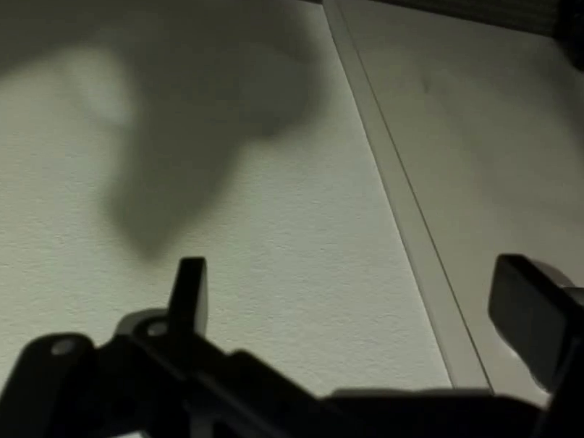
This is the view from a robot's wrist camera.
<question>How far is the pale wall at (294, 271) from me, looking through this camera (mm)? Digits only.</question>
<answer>406</answer>
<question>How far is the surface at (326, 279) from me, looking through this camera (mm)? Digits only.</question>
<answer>413</answer>
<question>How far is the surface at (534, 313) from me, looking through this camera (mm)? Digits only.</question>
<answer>143</answer>
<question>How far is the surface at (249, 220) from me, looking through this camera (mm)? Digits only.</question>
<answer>425</answer>
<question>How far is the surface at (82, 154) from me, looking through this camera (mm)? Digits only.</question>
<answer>414</answer>
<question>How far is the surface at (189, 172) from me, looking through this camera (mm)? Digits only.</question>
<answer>439</answer>
